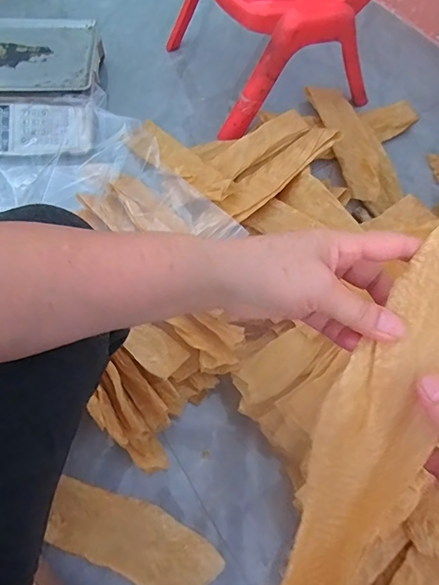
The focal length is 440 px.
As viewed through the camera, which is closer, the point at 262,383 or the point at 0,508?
the point at 0,508

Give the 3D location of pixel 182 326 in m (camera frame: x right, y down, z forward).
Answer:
(-0.061, 0.048, 0.690)

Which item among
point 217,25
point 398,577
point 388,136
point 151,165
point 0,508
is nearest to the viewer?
point 0,508

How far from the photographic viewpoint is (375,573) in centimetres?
59.4

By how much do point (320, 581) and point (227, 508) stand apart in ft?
1.435

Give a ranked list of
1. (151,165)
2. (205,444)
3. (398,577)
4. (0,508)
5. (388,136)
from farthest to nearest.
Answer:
(388,136) > (151,165) > (205,444) > (398,577) > (0,508)

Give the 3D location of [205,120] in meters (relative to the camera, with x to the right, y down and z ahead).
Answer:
(-0.035, -0.404, 0.985)

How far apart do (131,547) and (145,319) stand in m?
0.483

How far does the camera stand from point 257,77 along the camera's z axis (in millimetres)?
835

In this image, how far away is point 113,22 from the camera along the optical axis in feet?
3.544

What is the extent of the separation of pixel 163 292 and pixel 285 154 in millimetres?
667

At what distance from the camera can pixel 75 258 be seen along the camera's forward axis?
26.8 centimetres

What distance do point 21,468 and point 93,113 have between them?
72.9cm

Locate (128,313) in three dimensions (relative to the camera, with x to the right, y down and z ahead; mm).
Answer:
(-62, 13, 292)

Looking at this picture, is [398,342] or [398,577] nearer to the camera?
[398,342]

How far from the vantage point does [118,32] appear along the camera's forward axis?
1.069 meters

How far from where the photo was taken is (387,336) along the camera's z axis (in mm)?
297

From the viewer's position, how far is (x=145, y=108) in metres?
0.979

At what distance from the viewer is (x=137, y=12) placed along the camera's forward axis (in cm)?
112.5

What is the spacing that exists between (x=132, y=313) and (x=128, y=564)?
498 millimetres

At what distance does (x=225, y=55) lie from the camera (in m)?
1.096

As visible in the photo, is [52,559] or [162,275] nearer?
[162,275]

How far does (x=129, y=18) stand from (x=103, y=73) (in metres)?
0.240
